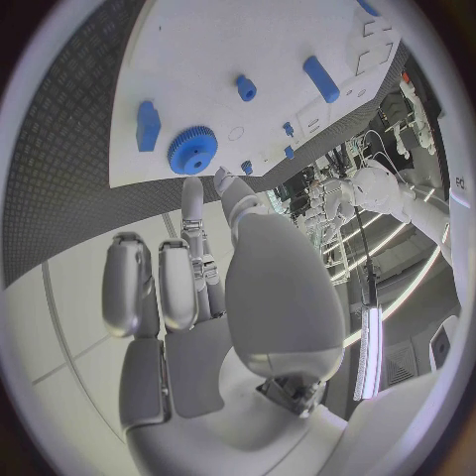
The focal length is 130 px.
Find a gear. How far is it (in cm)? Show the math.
Location: (190, 149)
Opposite edges: (172, 170), (212, 131)
Apparent size = √((212 − 172)² + (170 − 131)²) = 56 px
Actual size ≈ 5.7 cm
Depth = focal length × actual size / apparent size = 130 × 5.7 / 56 = 13.2 cm
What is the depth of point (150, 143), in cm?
7.5
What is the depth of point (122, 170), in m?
0.107
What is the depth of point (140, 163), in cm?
11.6
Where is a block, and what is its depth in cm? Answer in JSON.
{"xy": [150, 123], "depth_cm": 6.4}
